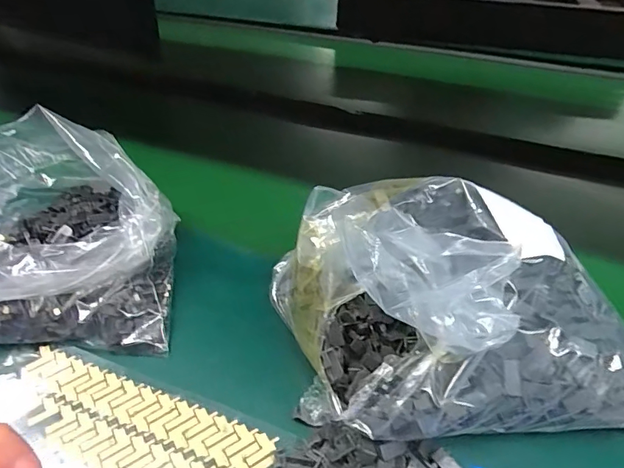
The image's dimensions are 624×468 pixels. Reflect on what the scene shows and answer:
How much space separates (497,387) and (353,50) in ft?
2.562

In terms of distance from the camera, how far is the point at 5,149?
1.317 feet

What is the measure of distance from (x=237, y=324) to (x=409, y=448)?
0.580 ft

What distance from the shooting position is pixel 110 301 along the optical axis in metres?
0.361

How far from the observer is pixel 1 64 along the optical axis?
0.844 m

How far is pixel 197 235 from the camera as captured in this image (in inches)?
18.38

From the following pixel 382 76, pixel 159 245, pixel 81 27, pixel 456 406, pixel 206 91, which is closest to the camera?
pixel 456 406

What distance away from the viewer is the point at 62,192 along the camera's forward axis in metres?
0.461

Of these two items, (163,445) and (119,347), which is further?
(119,347)

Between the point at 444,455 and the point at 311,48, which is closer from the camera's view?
the point at 444,455

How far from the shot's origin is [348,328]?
33.2 cm

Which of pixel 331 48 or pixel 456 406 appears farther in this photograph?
pixel 331 48

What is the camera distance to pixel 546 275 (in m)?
0.303

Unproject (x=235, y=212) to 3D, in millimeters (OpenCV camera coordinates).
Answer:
(-89, -24, 501)

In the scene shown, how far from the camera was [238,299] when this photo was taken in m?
0.415

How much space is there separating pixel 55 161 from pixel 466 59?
718 millimetres

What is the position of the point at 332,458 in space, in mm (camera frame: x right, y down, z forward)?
(14, 153, 298)

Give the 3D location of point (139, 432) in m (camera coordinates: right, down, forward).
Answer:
(-0.129, 0.148, 0.319)

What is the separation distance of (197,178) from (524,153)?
428 millimetres

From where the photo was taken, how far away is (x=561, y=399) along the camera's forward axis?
286mm

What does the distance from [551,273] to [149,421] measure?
1.012 ft

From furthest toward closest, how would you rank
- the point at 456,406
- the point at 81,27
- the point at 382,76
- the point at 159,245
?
the point at 81,27 > the point at 382,76 > the point at 159,245 > the point at 456,406

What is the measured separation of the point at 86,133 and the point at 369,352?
0.331m
